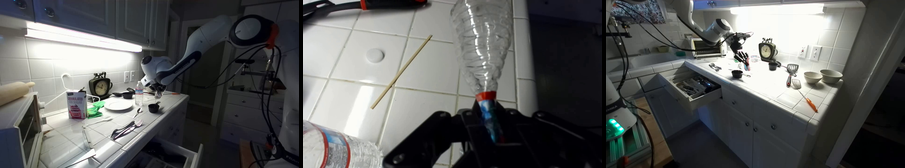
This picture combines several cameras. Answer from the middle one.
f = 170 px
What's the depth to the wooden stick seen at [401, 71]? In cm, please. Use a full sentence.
Along the camera's viewing axis, the wooden stick seen at [401, 71] is 31.9 centimetres out.

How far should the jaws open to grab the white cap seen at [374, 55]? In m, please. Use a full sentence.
Side to side, the width of the white cap seen at [374, 55] is about 0.034 metres.

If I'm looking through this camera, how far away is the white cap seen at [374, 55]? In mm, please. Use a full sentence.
The estimated depth of the white cap seen at [374, 55] from the camera is 331 millimetres.

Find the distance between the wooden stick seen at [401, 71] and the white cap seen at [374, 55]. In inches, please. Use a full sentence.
The actual distance between the wooden stick seen at [401, 71] and the white cap seen at [374, 55] is close to 2.6 inches.

